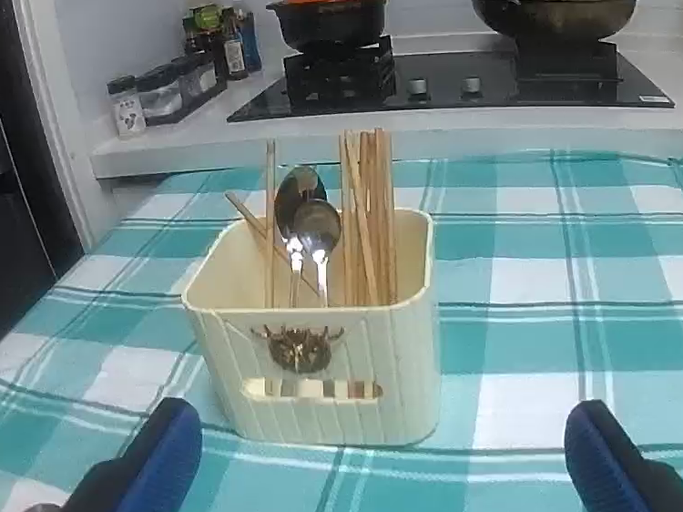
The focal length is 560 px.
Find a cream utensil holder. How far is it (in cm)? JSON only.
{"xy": [306, 373], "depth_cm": 34.6}
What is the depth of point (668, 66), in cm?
101.9
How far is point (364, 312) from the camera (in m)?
0.318
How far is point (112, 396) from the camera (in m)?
0.446
